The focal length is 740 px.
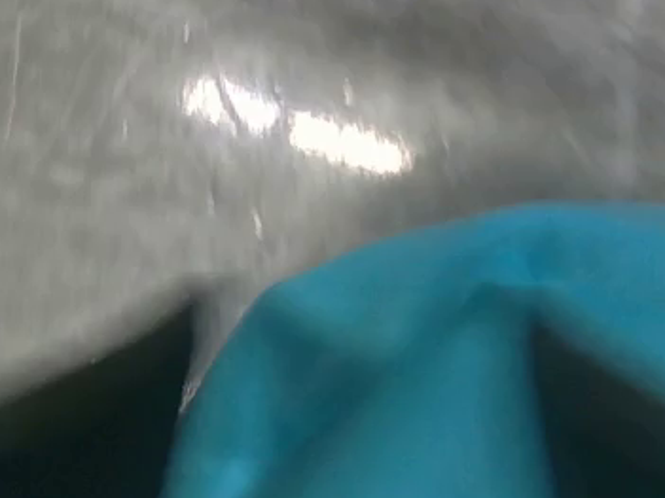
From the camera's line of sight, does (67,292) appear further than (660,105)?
Yes

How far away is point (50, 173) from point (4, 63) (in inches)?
1.34

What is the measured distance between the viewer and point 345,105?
20.5cm

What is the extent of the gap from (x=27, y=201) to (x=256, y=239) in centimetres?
6.7

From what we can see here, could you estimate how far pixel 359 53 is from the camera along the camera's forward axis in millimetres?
203

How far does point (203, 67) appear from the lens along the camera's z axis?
0.21 m

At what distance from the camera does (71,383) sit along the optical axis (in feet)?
0.32

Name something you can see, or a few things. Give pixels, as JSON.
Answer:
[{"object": "teal cloth", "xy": [357, 472]}]

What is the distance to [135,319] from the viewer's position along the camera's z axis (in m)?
0.22

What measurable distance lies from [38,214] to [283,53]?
0.275 feet

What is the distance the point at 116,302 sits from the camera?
21.7 cm

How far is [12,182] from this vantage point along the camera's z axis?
0.22 meters

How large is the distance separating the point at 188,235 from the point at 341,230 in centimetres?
4.3

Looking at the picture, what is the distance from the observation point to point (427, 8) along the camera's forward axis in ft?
0.66

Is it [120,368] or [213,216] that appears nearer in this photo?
[120,368]

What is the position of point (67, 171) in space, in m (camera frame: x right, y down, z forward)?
(-0.075, -0.022, 0.216)

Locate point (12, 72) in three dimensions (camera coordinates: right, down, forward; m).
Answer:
(-0.091, -0.051, 0.216)
